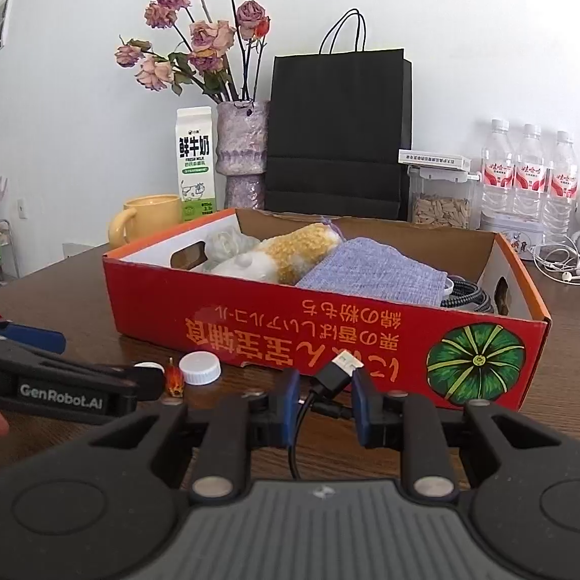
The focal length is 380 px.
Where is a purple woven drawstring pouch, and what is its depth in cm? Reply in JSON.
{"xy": [362, 268], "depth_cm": 27.7}
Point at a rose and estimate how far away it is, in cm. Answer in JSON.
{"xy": [157, 74], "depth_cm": 56.4}
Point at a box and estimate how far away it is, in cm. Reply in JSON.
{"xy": [424, 350], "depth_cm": 21.1}
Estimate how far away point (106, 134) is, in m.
0.931
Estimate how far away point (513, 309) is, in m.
0.255
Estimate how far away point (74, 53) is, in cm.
88.2
